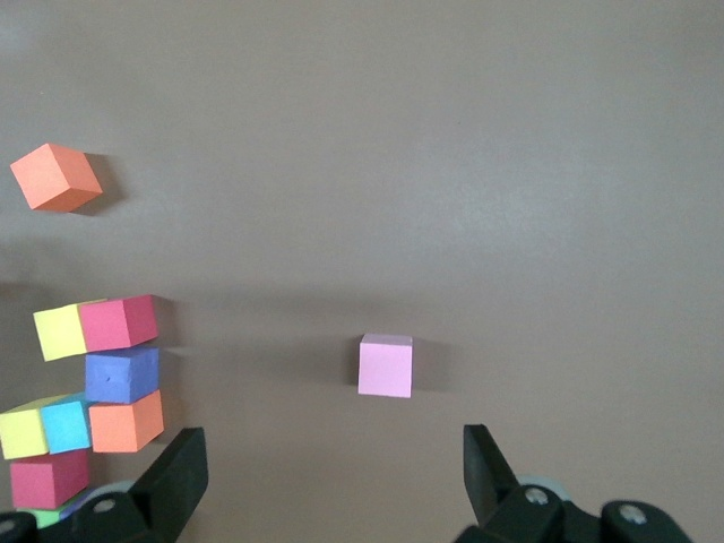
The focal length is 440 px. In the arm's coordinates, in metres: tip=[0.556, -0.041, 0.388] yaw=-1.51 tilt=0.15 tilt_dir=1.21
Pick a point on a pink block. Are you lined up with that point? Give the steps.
Pink block: pixel (386, 355)
Going straight down, the gripper lands at: (395, 303)
Error right in the image ≈ -0.007 m
Error up in the image ≈ -0.052 m
Image right, in the arm's axes = (cos(yaw), sin(yaw)) = (cos(-1.51), sin(-1.51)) = (0.061, -0.998)
Image up, in the arm's axes = (-sin(yaw), cos(yaw)) = (0.998, 0.061)
Move = error right * image right + error up * image up = -0.007 * (0.061, -0.998) + (-0.052) * (0.998, 0.061) = (-0.052, 0.004) m
Target = tip + move = (0.556, -0.041) + (-0.052, 0.004) = (0.504, -0.037) m
Distance to move = sqrt((-0.052)^2 + 0.004^2) = 0.052 m
Lined up (within 0.02 m)? 0.052 >= 0.02, so no
